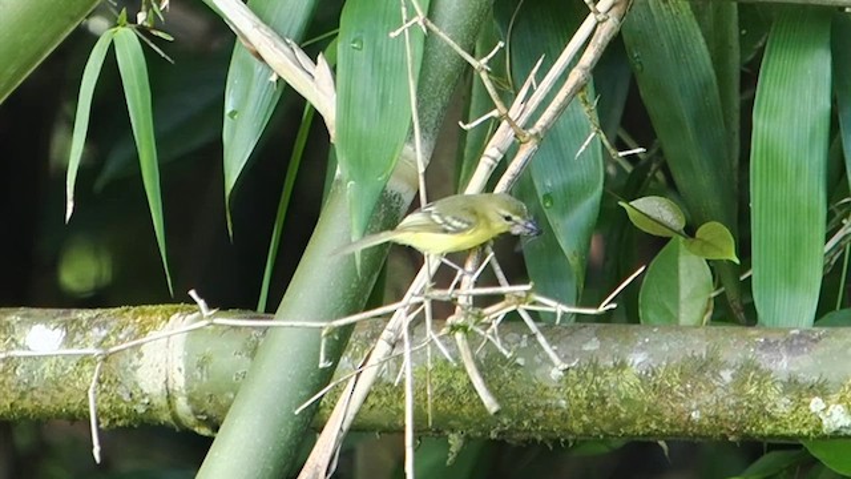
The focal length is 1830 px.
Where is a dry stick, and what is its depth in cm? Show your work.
Position in the image: (466, 345)
Opposite edges: (467, 257), (488, 411)
Apparent size = √((488 - 467)² + (411 - 257)²) = 155 px
Real size ≈ 7.6 cm
Distance = focal length · real size / apparent size = 1830 · 7.6 / 155 = 89.7 cm
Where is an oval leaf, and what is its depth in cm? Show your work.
Position in the image: (676, 288)
Opposite edges: (665, 323), (686, 249)
Apparent size = √((686 - 665)² + (323 - 249)²) = 77 px
Real size ≈ 5.0 cm
Distance = focal length · real size / apparent size = 1830 · 5.0 / 77 = 118.8 cm
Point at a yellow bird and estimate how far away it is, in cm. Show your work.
Position in the image: (456, 225)
Opposite edges: (337, 252), (528, 212)
Apparent size = √((528 - 337)² + (252 - 212)²) = 195 px
Real size ≈ 10.1 cm
Distance = focal length · real size / apparent size = 1830 · 10.1 / 195 = 94.8 cm
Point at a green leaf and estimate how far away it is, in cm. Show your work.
Position in the image: (790, 168)
Opposite edges: (782, 325), (798, 8)
Apparent size = √((798 - 782)² + (325 - 8)²) = 317 px
Real size ≈ 18.9 cm
Distance = focal length · real size / apparent size = 1830 · 18.9 / 317 = 109.1 cm
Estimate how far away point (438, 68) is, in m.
0.99
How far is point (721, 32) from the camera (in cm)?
122.2
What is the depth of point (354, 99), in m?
0.98
